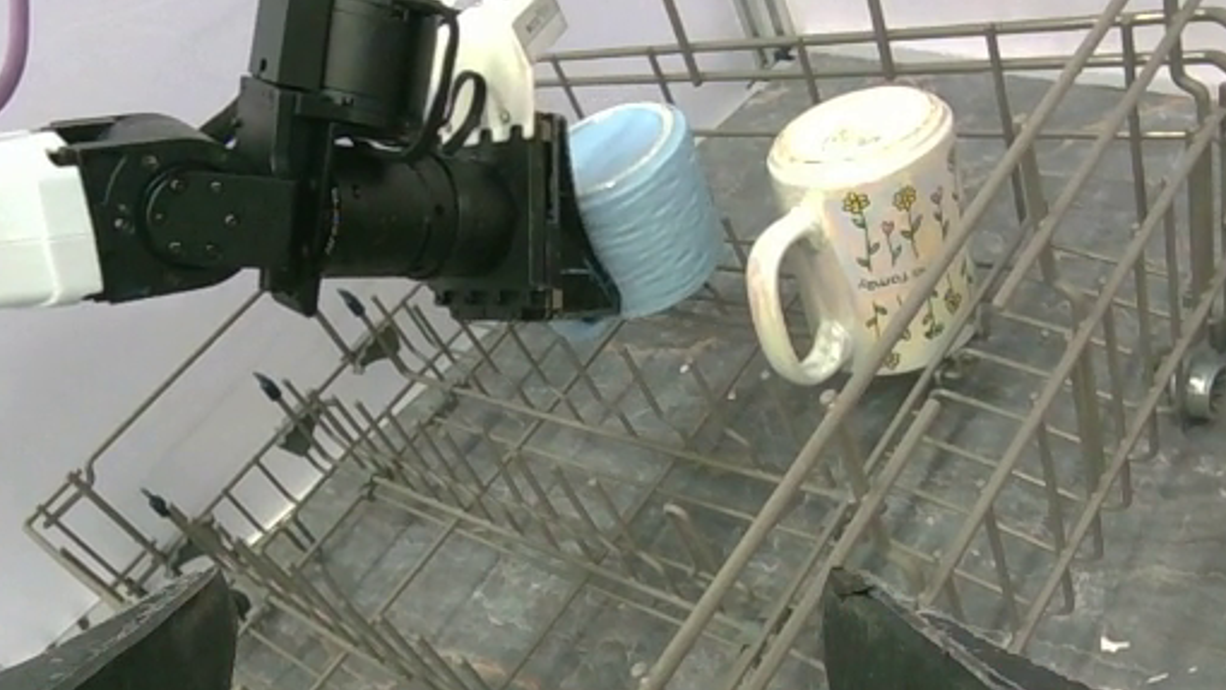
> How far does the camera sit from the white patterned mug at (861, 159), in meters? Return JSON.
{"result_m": 0.47}
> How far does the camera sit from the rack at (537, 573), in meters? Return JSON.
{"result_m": 0.62}
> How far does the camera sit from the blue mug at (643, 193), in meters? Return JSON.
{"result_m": 0.55}
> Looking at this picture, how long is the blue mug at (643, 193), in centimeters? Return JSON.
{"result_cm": 11}
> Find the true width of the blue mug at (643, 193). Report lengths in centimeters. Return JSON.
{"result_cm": 7}
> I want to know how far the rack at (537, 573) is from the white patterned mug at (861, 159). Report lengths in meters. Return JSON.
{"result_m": 0.29}
